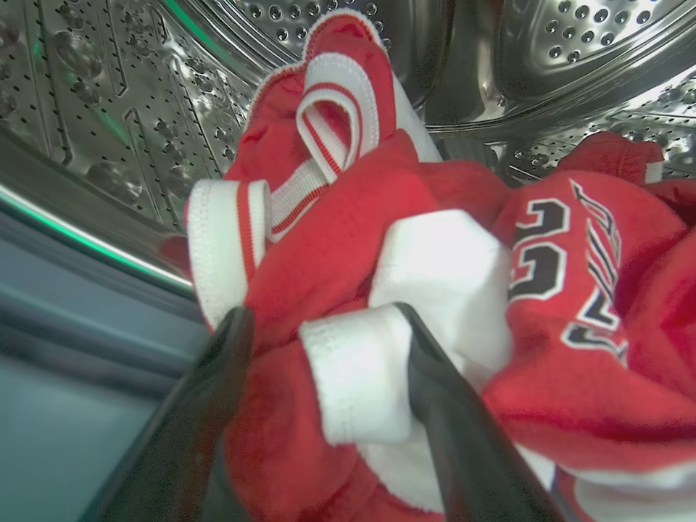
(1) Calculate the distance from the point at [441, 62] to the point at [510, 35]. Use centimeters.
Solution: 5.2 cm
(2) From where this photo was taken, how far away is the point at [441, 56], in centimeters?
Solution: 29.4 cm
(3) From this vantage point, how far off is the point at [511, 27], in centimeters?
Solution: 26.6 cm
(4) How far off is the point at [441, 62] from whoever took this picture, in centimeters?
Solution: 29.7 cm
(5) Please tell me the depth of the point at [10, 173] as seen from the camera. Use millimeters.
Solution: 83 mm
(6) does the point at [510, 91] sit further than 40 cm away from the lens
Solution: no
